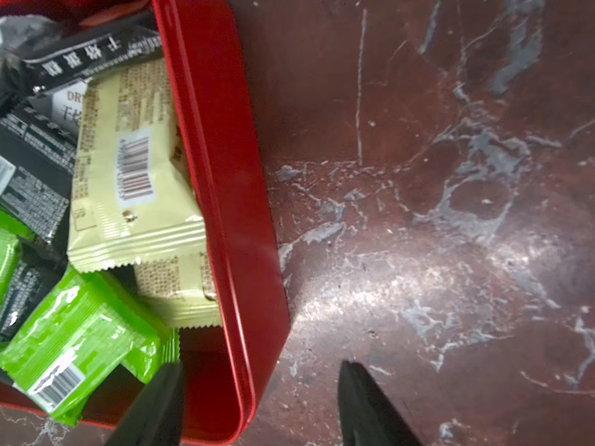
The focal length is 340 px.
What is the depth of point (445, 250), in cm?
15.1
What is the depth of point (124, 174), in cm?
12.1
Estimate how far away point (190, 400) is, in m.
0.163
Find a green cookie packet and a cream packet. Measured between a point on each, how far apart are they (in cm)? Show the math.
Green cookie packet: at (89, 330), depth ≈ 14.7 cm
Cream packet: at (137, 219), depth ≈ 12.0 cm
Gap in the image plane ≈ 5.5 cm
Depth gap = 14.7 - 12.0 = 2.7 cm
Straight-line distance = √(gap in the image plane² + depth gap²) = √(5.5² + 2.7²) = 6.1 cm
